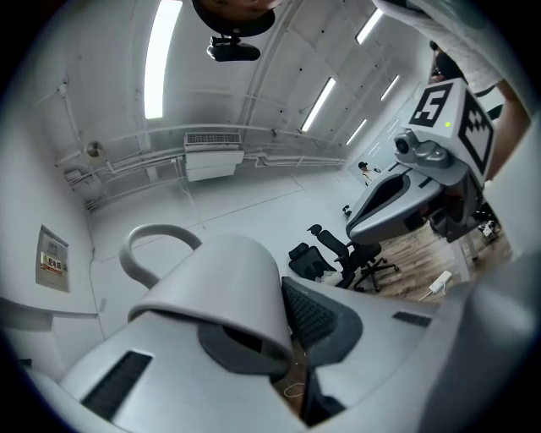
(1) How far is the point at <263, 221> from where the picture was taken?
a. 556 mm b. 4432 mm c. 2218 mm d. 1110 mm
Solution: c. 2218 mm
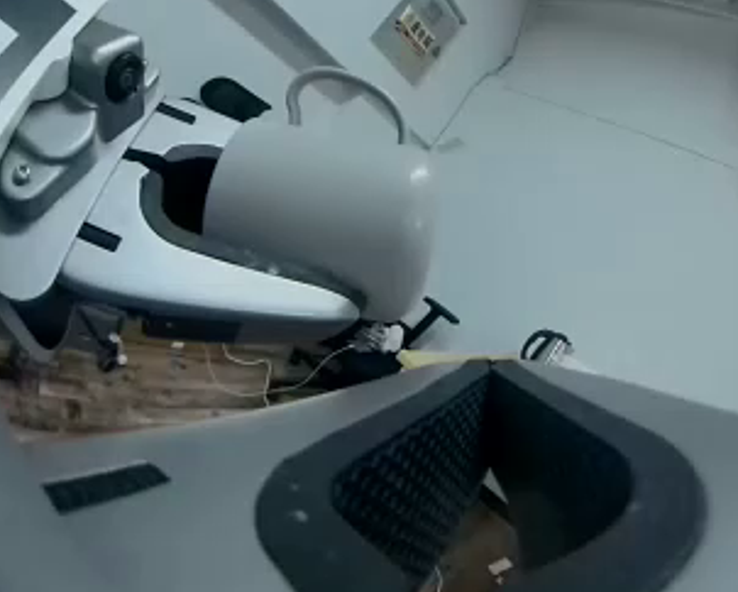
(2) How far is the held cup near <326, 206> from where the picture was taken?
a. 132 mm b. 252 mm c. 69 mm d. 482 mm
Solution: a. 132 mm
